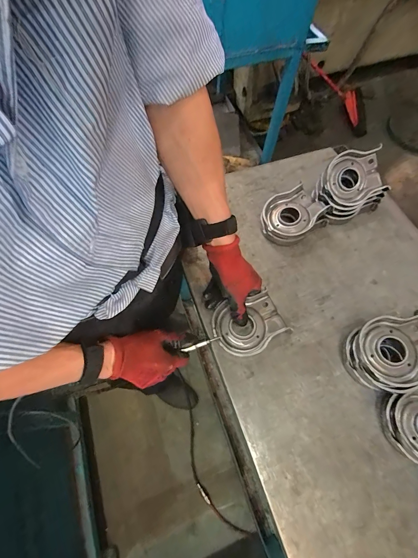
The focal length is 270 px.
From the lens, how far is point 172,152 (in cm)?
31.7

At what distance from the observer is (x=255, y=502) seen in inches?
33.79

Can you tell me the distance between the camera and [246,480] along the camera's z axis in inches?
35.07

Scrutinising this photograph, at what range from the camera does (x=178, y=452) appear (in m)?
1.02

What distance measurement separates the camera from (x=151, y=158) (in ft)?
1.03

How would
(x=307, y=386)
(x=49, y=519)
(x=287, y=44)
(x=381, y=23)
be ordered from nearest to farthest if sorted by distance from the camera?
(x=307, y=386) → (x=49, y=519) → (x=287, y=44) → (x=381, y=23)

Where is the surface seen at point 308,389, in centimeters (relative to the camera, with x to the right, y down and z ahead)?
(16.3, 18.0, 43.7)

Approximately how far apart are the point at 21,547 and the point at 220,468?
0.62 m

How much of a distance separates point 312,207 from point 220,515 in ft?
3.52

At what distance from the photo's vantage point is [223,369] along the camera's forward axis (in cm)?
44.8

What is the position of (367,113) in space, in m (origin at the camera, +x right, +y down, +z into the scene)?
(1.182, -1.235, 1.996)

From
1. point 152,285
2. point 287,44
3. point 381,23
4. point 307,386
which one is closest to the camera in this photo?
point 152,285

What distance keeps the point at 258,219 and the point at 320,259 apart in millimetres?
155

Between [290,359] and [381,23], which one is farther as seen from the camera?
[381,23]

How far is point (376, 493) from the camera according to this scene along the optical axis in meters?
0.38

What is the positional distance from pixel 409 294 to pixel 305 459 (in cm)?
36.1

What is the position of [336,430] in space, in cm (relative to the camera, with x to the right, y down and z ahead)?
(19.5, 23.2, 40.9)

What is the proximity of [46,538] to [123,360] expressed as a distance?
64.8cm

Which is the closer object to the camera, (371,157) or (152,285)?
(152,285)

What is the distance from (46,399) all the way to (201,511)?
2.216 ft

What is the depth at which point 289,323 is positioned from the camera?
478 millimetres

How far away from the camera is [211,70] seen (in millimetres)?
278
